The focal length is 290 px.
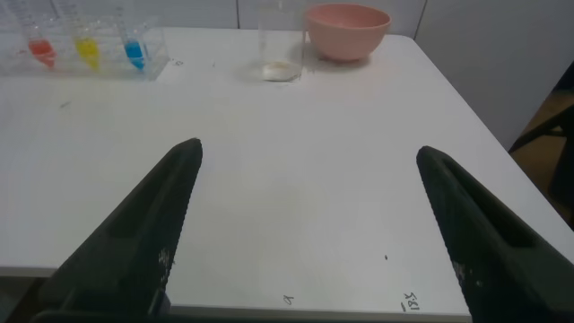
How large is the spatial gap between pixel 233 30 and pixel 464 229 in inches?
26.09

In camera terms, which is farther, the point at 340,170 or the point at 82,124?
the point at 82,124

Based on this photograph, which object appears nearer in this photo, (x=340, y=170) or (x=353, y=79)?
(x=340, y=170)

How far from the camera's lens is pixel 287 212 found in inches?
10.91

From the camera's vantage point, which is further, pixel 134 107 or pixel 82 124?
pixel 134 107

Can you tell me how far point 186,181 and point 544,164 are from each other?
1406 mm

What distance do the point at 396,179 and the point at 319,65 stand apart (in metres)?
0.289

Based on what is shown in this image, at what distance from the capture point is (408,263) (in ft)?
0.791

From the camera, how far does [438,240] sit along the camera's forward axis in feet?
0.848

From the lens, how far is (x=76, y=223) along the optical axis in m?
0.260

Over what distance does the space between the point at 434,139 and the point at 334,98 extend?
15.1cm

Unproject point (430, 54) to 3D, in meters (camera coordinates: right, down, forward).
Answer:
(0.347, -0.262, 0.686)

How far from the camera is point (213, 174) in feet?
1.022

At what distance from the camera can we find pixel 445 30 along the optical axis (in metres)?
0.648

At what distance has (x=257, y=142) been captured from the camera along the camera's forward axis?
354 millimetres

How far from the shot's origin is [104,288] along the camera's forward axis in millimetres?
62

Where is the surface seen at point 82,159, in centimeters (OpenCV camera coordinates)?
(-22.8, -0.6, 32.4)

